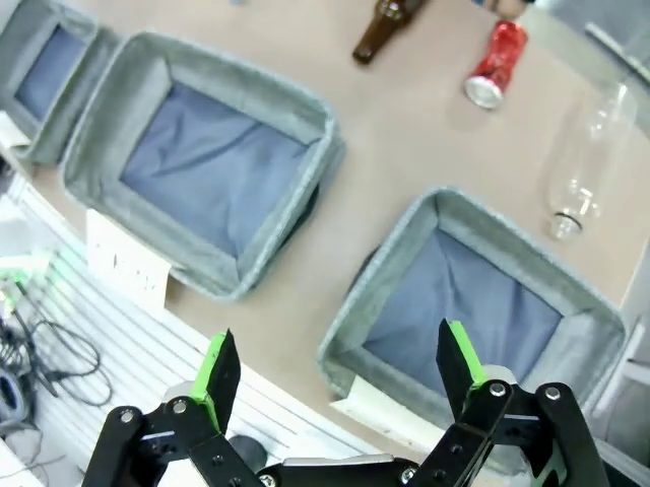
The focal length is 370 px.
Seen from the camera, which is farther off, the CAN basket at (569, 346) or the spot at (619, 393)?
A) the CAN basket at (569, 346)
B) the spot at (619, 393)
B) the spot at (619, 393)
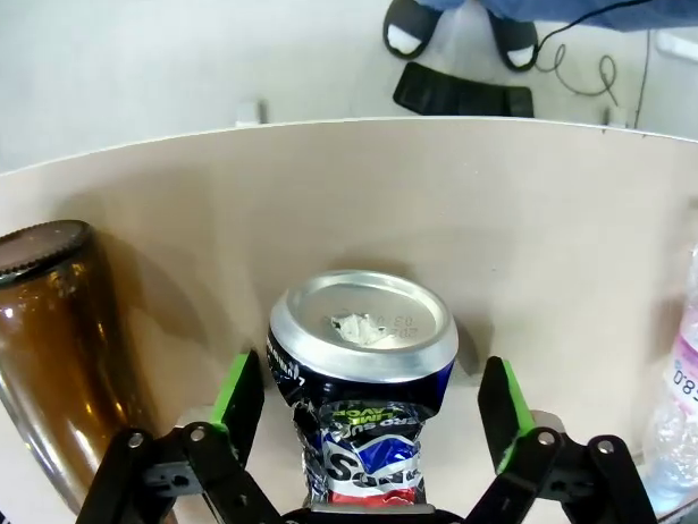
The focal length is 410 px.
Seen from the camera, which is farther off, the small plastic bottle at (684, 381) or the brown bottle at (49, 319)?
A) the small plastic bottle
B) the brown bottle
A) the small plastic bottle
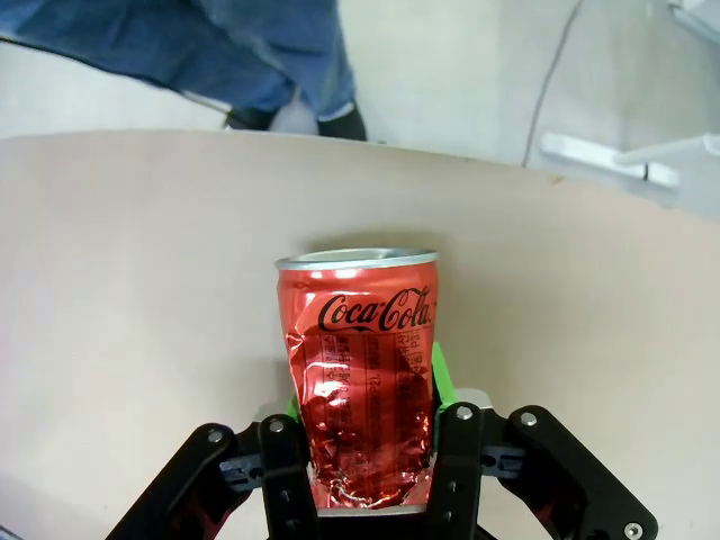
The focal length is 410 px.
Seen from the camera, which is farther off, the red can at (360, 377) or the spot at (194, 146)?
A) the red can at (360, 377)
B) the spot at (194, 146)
B) the spot at (194, 146)
